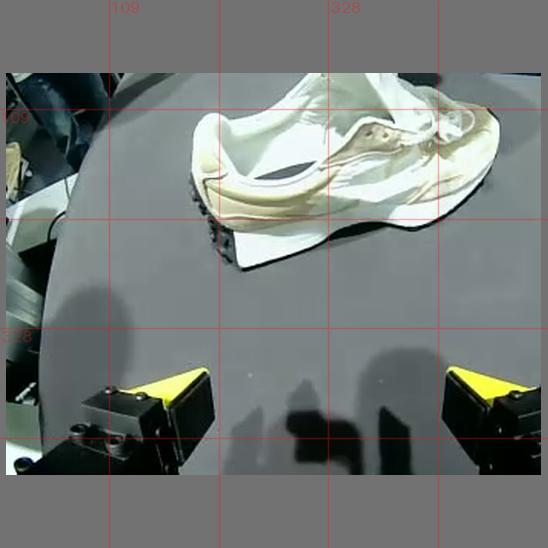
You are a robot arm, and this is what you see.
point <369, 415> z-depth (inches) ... 8.4
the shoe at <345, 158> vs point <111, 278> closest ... shoe at <345, 158>
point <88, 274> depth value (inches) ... 12.8
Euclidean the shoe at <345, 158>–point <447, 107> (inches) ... 4.5
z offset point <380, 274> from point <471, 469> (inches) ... 3.2
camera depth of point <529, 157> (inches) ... 10.6
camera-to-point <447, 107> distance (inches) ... 8.5
